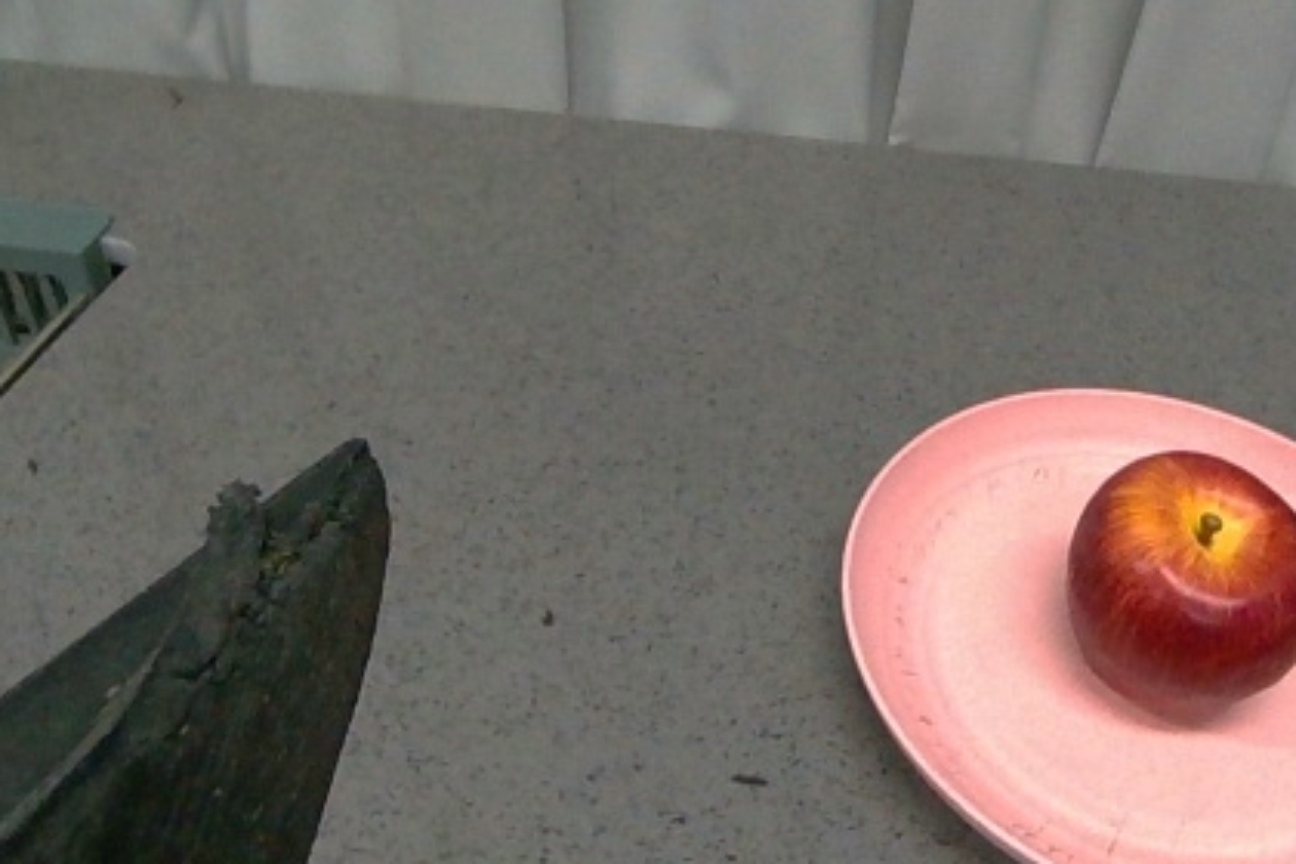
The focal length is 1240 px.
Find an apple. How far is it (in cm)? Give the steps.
Pixel: (1192, 566)
Edge pixels: (1194, 452), (1194, 717)
Apparent span = 717 - 452 = 265 px
Physical span: about 8.5 cm
Distance = focal length * physical span / apparent span = 1240 * 8.5 / 265 = 39.8 cm
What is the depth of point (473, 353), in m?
0.57
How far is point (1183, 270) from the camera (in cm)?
65.8
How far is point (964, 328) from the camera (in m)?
0.60
